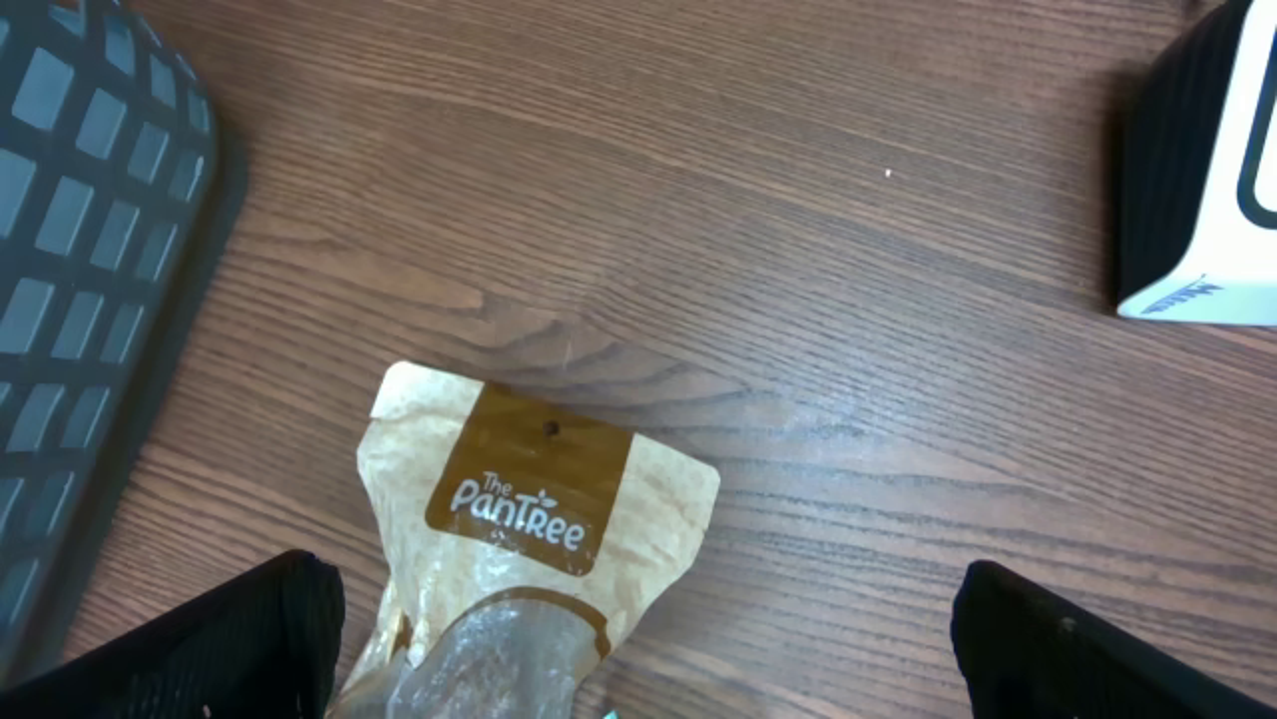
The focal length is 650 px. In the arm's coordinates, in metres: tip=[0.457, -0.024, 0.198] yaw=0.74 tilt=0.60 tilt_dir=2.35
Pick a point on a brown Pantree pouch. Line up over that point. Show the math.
Brown Pantree pouch: pixel (543, 510)
Where the gripper would land: (649, 504)
Offset right in the image ~ -0.040 m
Offset up in the image ~ -0.001 m
Image right, in the arm's axes = (cos(yaw), sin(yaw)) = (cos(0.74), sin(0.74)) = (0.738, 0.674)
Image up, in the arm's axes = (-sin(yaw), cos(yaw)) = (-0.674, 0.738)
Move = offset right * image right + offset up * image up = -0.040 * (0.738, 0.674) + (-0.001) * (-0.674, 0.738) = (-0.029, -0.028) m
New position = tip + move = (0.457, -0.024) + (-0.029, -0.028) = (0.428, -0.052) m
Distance to move = sqrt((-0.029)**2 + (-0.028)**2) = 0.040 m
Lined up to begin with (within 0.02 m)? 0.040 >= 0.02, so no
